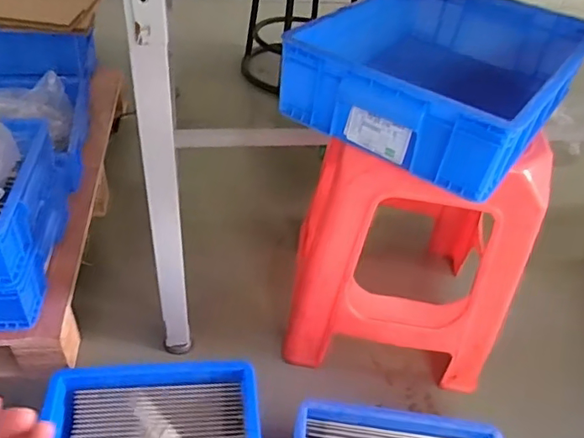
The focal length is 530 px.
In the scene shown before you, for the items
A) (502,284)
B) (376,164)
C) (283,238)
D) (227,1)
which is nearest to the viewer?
(376,164)

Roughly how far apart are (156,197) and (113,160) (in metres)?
0.58

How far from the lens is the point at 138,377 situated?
797mm

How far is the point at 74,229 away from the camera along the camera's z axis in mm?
977

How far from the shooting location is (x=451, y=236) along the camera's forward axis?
1106 millimetres

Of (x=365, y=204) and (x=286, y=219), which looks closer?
(x=365, y=204)

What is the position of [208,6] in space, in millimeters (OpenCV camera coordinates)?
(-257, -655, 1627)

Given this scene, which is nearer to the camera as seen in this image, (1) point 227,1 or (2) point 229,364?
(2) point 229,364

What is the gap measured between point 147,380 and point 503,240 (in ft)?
1.84

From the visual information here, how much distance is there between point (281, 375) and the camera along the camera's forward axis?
944mm

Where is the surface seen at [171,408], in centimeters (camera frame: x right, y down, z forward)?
(-18.1, 28.5, 78.1)

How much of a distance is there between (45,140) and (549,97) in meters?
0.74

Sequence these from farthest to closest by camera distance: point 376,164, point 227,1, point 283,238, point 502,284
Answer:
point 227,1 → point 283,238 → point 502,284 → point 376,164

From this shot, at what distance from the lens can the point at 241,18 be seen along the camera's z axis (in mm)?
1662

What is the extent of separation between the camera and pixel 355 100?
62.6 centimetres

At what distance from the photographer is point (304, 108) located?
0.68 metres

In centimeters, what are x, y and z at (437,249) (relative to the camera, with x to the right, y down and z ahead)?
(31.6, 6.6, 115.0)

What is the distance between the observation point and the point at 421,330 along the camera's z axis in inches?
33.11

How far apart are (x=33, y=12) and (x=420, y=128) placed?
3.360 feet

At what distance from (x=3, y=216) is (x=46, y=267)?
203 mm

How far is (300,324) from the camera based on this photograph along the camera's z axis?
0.87m

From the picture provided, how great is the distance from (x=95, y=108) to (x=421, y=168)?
0.91 meters

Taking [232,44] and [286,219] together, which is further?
[232,44]
